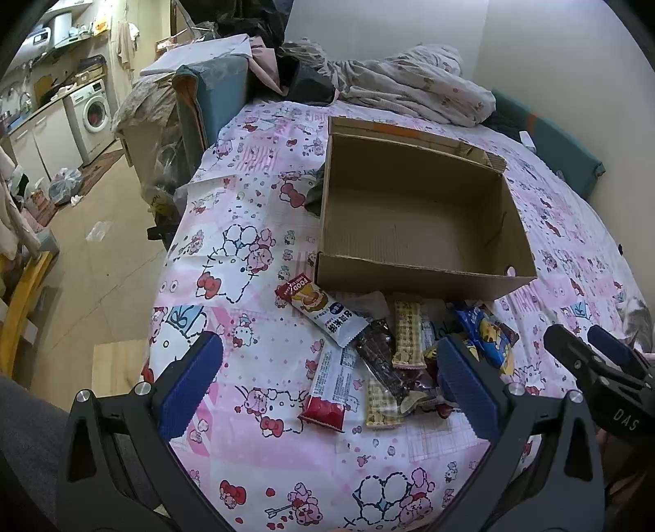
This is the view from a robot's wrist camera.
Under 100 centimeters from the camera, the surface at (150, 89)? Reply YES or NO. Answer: YES.
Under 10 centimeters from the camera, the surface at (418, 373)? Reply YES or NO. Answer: NO.
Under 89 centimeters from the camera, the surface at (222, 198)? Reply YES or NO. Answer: YES.
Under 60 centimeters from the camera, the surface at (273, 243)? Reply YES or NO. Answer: YES.
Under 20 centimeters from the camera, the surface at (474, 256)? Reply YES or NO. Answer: NO.
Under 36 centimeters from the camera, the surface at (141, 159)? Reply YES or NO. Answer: NO.
